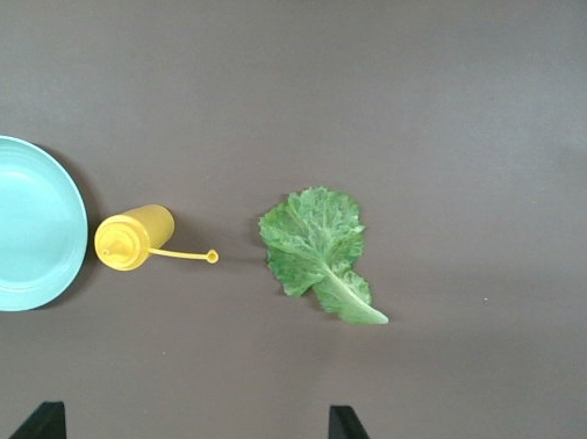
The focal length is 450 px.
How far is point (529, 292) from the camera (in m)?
0.508
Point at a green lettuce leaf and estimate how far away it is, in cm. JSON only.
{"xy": [312, 232], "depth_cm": 49.2}
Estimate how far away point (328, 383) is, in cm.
54.2
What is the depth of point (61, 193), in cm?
50.8
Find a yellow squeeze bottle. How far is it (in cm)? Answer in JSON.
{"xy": [133, 235], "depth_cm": 37.0}
